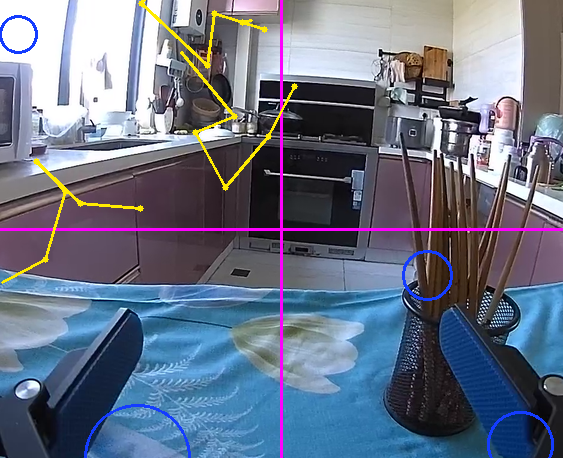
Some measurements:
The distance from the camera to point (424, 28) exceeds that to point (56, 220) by 182 cm.
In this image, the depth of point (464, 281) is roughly 26 cm.
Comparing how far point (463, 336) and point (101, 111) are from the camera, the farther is point (101, 111).
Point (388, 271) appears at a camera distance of 243 cm.
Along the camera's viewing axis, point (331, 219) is 254 cm out.
